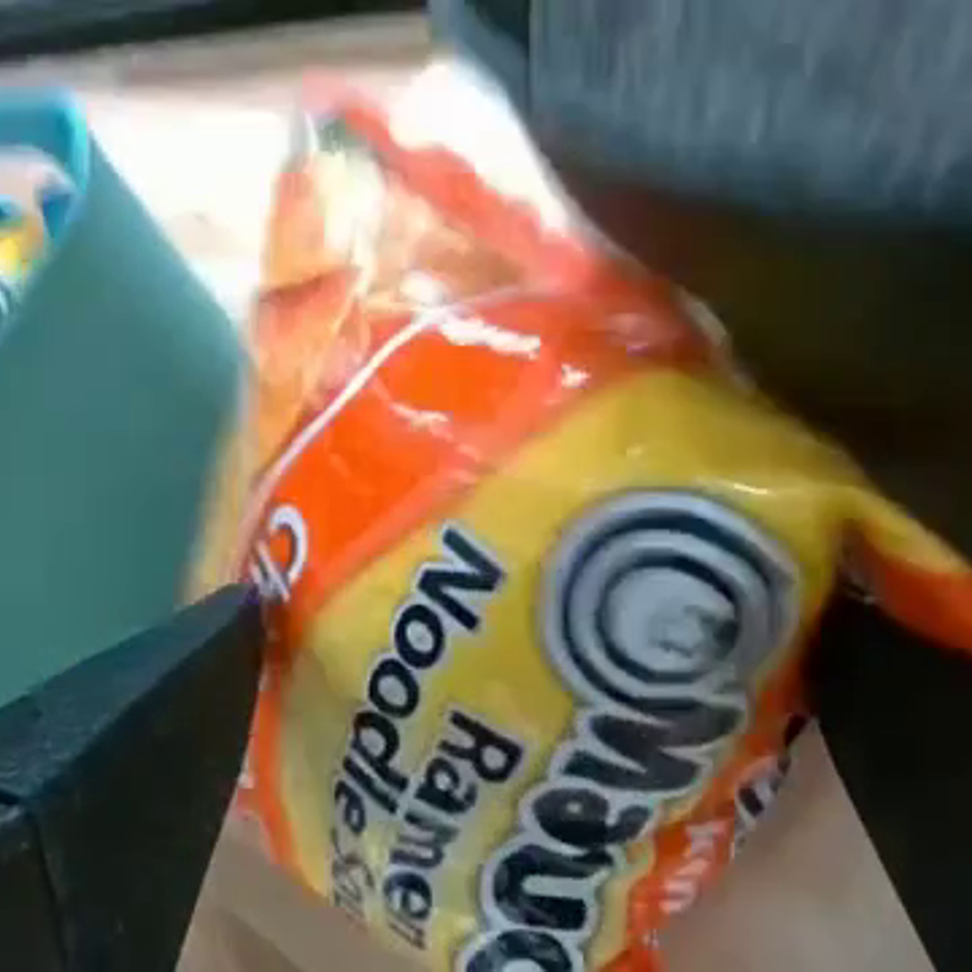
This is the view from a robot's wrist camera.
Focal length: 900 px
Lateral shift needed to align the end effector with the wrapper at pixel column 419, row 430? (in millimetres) left 16 mm
